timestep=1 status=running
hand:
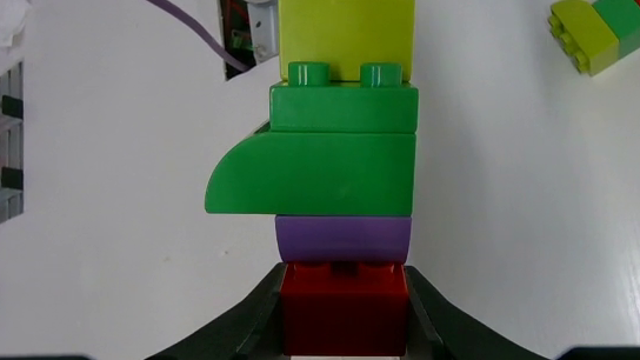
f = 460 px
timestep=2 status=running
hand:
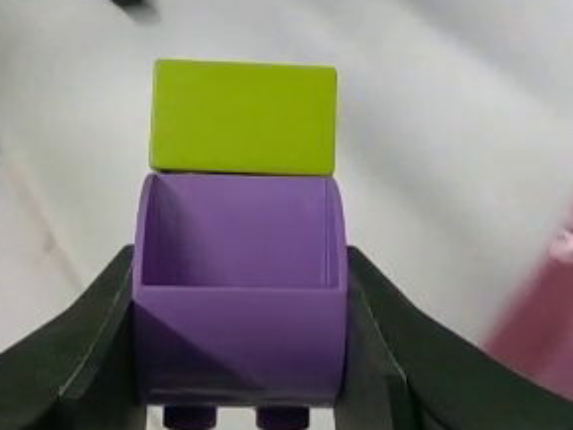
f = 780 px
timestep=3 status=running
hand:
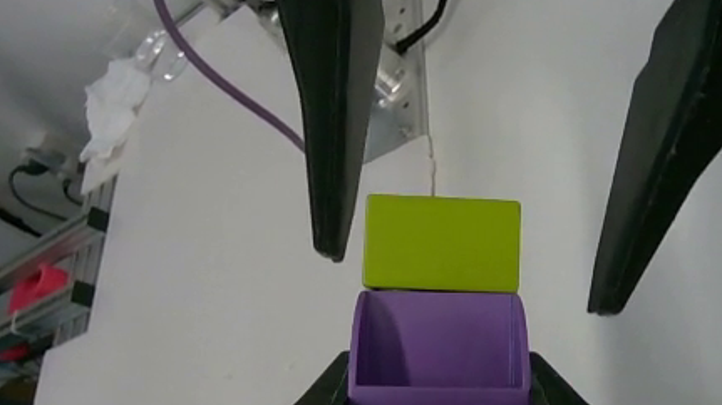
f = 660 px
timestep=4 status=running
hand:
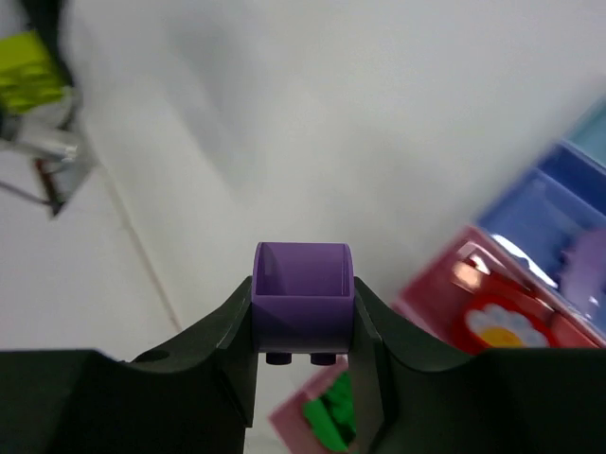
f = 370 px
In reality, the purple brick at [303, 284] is 32 mm wide.
